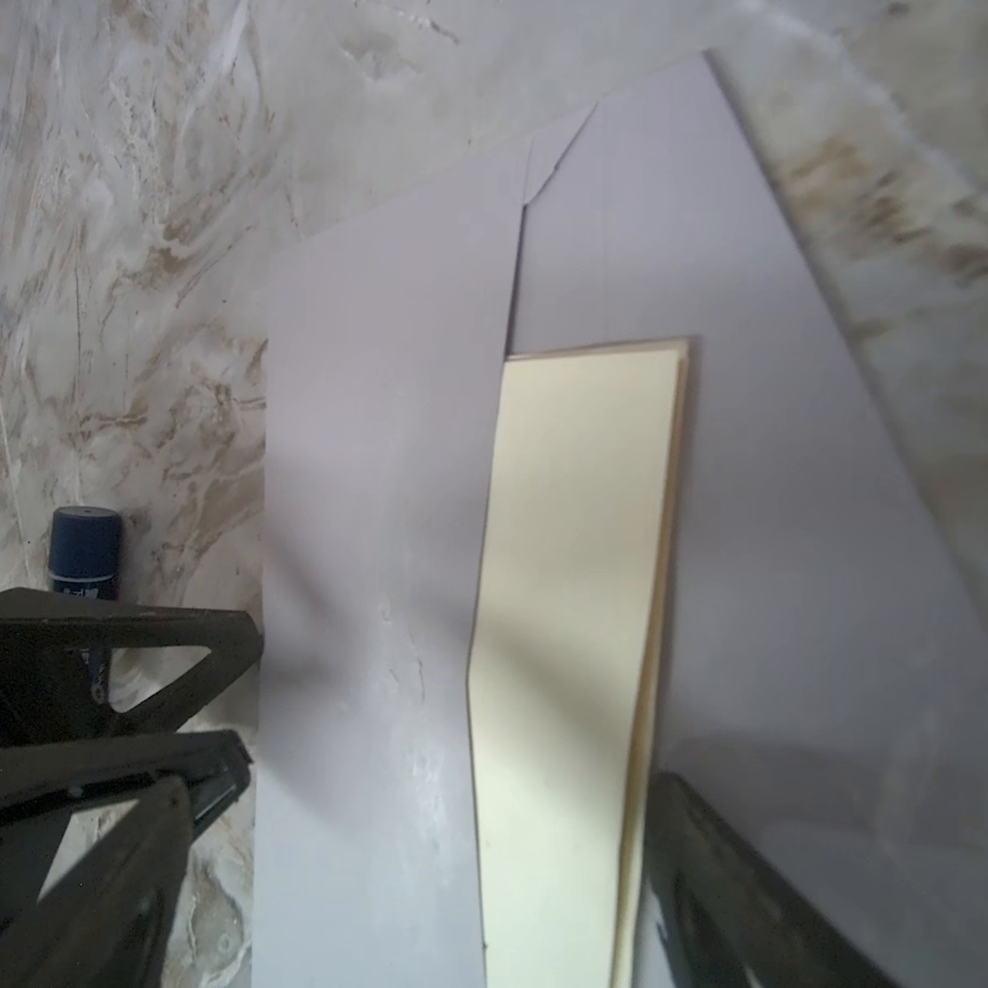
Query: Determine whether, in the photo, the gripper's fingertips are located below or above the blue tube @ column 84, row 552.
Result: Below
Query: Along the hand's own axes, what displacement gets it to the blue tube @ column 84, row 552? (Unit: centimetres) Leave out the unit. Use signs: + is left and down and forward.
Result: +13.8, +4.0, +13.7
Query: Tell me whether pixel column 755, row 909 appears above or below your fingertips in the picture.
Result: Below
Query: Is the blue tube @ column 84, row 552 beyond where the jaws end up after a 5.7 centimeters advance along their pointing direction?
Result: Yes
